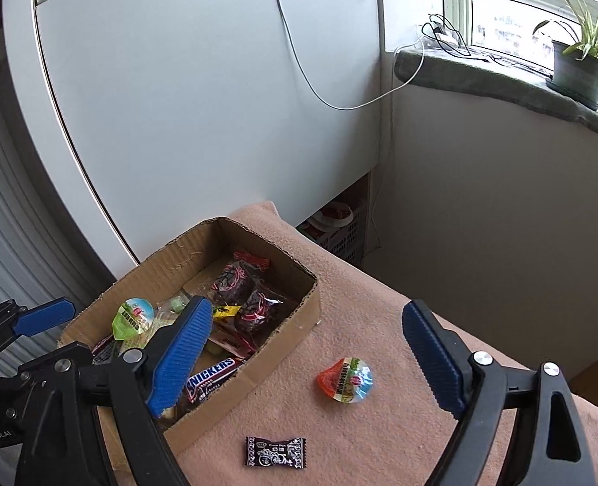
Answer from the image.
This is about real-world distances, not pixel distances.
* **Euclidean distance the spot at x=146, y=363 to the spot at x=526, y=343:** 0.95 meters
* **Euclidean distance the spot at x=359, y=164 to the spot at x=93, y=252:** 0.59 meters
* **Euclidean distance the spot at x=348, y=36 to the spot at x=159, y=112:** 0.39 meters
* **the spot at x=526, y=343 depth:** 0.58 meters
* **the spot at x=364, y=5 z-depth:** 0.39 meters
